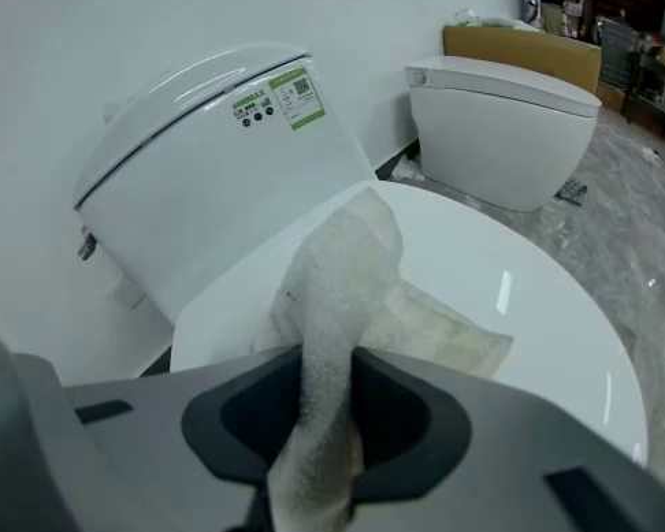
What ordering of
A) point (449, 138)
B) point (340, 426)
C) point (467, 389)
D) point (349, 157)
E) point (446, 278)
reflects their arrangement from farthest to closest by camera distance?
point (449, 138) > point (349, 157) > point (446, 278) > point (340, 426) > point (467, 389)

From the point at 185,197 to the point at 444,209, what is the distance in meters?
0.30

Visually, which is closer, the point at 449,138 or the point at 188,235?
the point at 188,235

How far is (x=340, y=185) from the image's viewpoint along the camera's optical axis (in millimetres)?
312

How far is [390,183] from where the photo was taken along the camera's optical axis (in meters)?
0.22

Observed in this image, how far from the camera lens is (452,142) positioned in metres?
0.65

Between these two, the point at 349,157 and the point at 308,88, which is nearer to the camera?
the point at 308,88

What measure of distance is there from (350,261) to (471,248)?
0.12 metres

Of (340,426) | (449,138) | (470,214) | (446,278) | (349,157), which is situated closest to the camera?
(340,426)

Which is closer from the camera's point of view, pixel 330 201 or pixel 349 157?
pixel 330 201

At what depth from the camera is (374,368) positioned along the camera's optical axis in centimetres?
8.4

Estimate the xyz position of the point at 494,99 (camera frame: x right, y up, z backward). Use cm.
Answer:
(49.0, 48.4, -40.6)

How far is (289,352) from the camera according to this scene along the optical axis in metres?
0.10

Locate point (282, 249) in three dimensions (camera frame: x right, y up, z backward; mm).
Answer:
(-49, 16, -200)

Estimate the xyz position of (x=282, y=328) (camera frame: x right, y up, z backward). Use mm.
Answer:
(-28, -36, -115)

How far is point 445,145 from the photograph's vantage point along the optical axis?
26.98 inches

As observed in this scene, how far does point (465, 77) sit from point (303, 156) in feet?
2.08

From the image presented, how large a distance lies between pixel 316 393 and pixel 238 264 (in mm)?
153

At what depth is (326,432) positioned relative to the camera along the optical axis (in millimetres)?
92

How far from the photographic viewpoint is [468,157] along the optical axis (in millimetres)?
644

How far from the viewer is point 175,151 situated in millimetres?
186

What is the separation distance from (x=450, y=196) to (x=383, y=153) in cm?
36.1

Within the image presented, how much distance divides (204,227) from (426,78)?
82.9cm
